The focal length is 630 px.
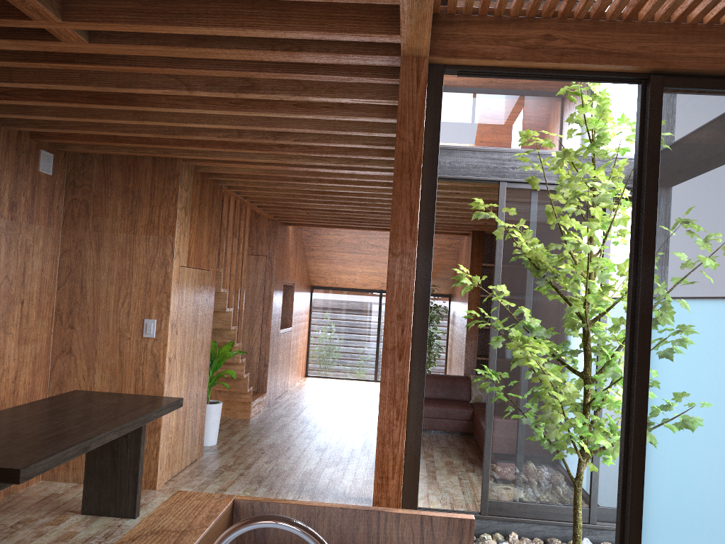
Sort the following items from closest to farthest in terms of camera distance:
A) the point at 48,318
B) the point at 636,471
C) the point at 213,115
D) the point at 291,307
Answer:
1. the point at 636,471
2. the point at 213,115
3. the point at 48,318
4. the point at 291,307

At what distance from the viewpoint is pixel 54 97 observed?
3.15m

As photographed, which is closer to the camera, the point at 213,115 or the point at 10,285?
the point at 213,115

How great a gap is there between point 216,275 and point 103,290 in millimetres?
1249

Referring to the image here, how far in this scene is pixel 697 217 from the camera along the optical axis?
2.21m

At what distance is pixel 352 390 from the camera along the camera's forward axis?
373 inches

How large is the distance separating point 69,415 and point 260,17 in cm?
228

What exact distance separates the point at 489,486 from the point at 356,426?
9.29 feet

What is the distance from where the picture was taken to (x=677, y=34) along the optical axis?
2.21m

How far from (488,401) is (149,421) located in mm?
2175

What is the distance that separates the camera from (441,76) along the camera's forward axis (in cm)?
230

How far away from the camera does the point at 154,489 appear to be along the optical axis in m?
4.34

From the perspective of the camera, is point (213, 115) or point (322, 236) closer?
point (213, 115)

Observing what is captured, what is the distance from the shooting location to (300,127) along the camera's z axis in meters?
3.36

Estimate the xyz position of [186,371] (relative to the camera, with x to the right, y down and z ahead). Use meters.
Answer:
(-1.42, 0.73, 4.78)

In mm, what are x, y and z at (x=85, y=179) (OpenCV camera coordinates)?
(-2036, -680, 4447)

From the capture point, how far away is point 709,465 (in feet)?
7.15

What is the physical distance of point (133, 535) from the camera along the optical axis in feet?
3.97

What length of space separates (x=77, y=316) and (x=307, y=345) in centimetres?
642

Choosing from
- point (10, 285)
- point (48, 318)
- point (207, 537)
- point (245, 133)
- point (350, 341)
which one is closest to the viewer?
point (207, 537)

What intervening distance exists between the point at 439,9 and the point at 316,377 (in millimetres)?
8914

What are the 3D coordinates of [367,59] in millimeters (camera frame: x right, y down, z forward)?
(-18, -793, 2308)

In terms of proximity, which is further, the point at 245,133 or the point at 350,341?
the point at 350,341
